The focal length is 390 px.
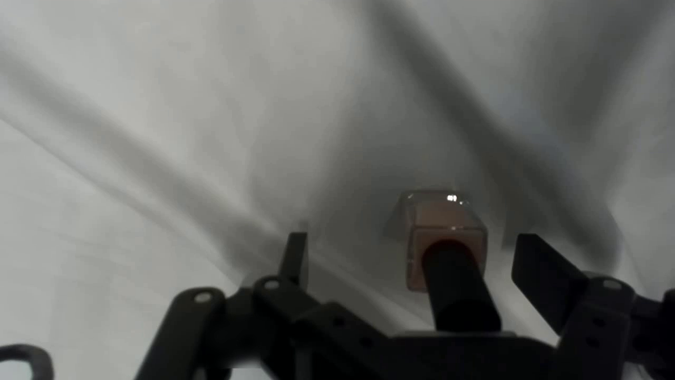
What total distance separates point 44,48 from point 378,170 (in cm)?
15.4

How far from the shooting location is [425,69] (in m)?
0.156

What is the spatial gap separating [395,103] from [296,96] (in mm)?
42

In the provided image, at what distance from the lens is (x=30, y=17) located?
0.539ft

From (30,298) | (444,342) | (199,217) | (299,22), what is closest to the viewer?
(444,342)

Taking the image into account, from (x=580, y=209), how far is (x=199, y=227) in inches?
6.68

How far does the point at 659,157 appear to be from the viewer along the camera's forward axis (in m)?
0.159

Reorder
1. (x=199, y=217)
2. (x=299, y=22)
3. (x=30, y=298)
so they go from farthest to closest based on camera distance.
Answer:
(x=30, y=298), (x=199, y=217), (x=299, y=22)

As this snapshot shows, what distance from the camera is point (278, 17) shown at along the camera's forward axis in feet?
0.512

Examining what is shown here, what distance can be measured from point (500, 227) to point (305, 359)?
0.368 feet

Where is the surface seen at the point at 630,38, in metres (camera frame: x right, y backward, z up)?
(0.111, -0.148, 0.059)

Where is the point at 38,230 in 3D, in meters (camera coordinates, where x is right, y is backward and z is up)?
(-0.152, -0.195, -0.019)

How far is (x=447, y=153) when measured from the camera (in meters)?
0.165

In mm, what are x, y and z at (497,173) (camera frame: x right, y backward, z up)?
(67, -165, 8)

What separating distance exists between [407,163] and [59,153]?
0.516 ft

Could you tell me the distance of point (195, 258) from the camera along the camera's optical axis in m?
0.189

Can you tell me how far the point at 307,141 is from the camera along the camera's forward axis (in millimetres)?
169

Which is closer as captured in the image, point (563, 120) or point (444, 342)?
point (444, 342)

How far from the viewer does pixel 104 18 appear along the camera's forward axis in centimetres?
16.2

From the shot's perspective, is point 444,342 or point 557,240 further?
point 557,240

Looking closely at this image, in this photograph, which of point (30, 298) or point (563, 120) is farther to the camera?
point (30, 298)

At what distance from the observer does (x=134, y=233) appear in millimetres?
190

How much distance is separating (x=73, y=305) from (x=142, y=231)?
0.062 meters
